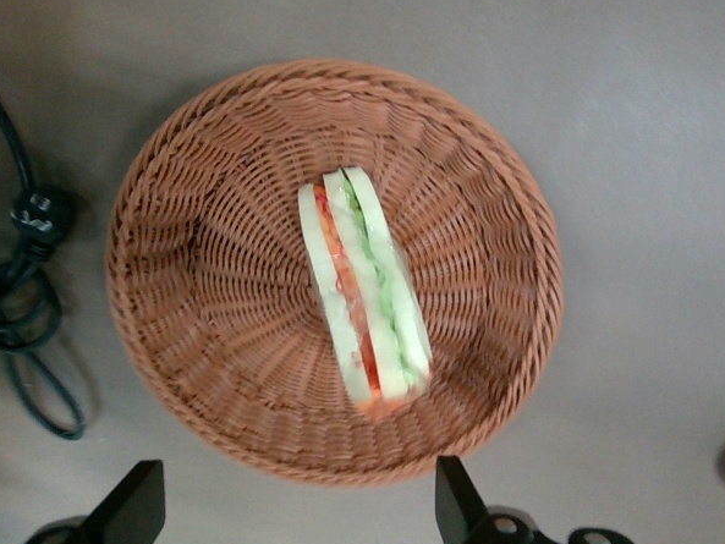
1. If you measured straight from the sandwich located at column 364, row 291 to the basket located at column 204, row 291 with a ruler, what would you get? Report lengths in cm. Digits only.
15.4
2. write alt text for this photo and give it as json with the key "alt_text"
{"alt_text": "top-down view of a wrapped sandwich in a round woven basket on a grey surface, with a black power cable to the left"}
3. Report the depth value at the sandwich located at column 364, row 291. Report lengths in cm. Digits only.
25.8
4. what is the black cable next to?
the wicker basket
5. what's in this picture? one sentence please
a wrapped sandwich sits in a round wicker basket on a plain grey surface, with a black cable off to the left and dark gripper fingers at the bottom edge.
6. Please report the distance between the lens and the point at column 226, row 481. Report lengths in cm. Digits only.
43.2
